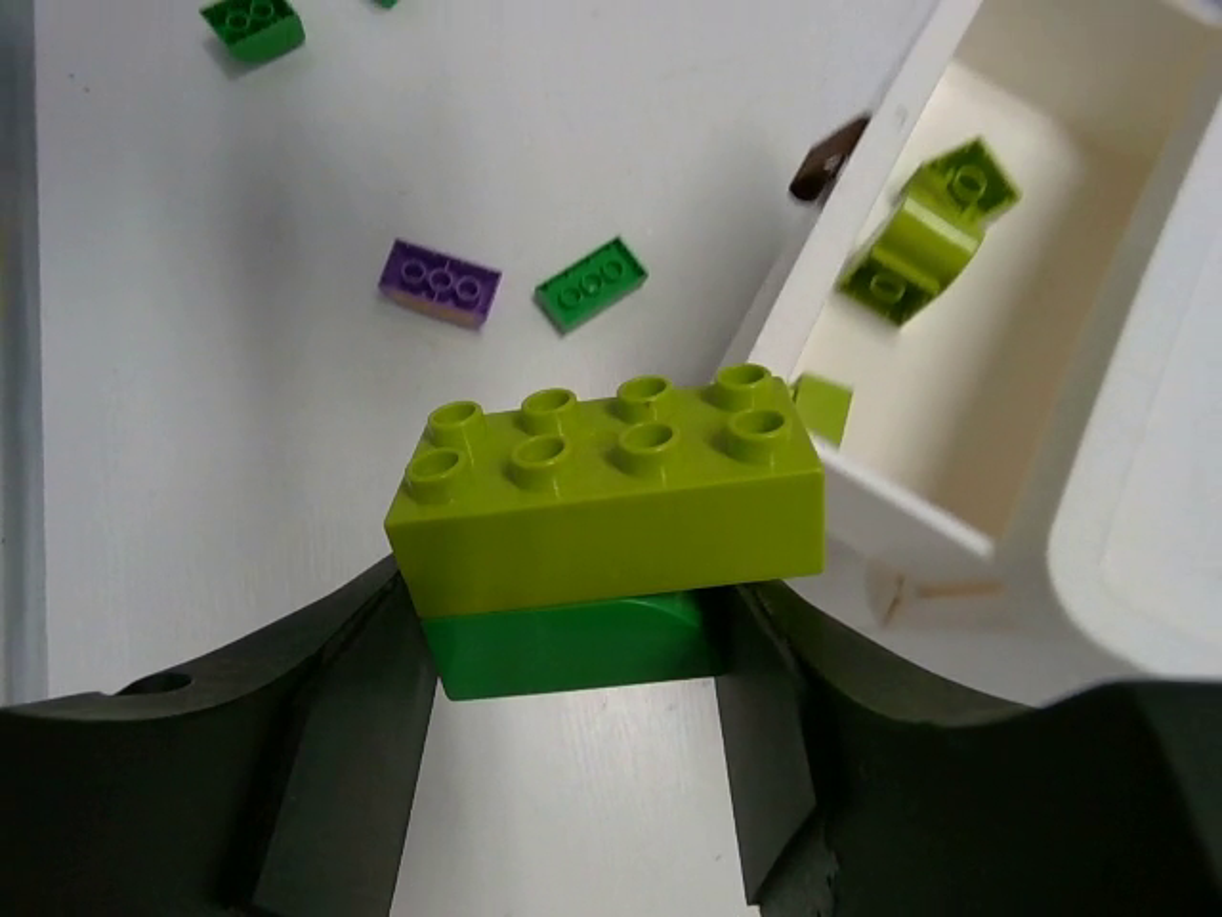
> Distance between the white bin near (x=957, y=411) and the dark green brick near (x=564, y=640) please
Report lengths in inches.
9.2 in.
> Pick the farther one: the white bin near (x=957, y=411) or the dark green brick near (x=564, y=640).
The white bin.
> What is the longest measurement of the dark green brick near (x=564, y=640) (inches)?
1.8 in.
